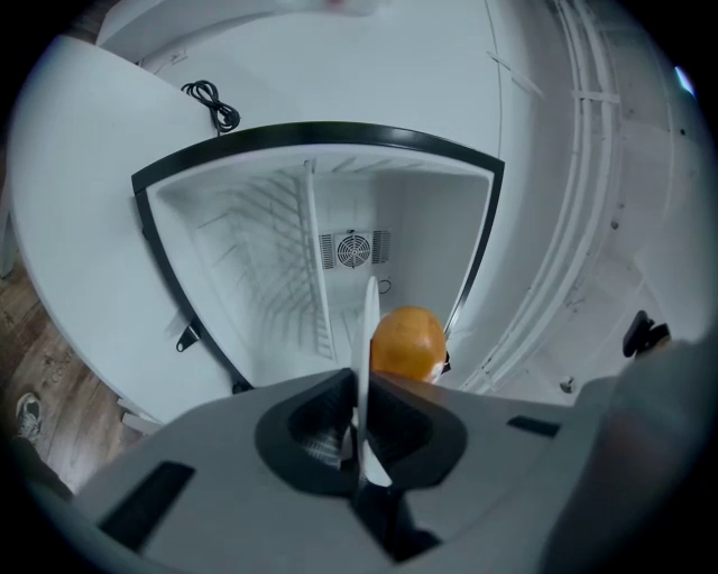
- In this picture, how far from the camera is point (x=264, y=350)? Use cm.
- Roughly 34.3cm from the viewpoint.
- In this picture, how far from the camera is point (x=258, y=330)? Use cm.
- Roughly 36.2cm from the viewpoint.
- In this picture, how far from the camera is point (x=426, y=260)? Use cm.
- Roughly 34.3cm from the viewpoint.
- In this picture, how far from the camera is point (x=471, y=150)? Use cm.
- Roughly 14.7cm from the viewpoint.
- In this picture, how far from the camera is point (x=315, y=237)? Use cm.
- Roughly 19.7cm from the viewpoint.
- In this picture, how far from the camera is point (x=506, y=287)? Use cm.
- Roughly 138.4cm from the viewpoint.
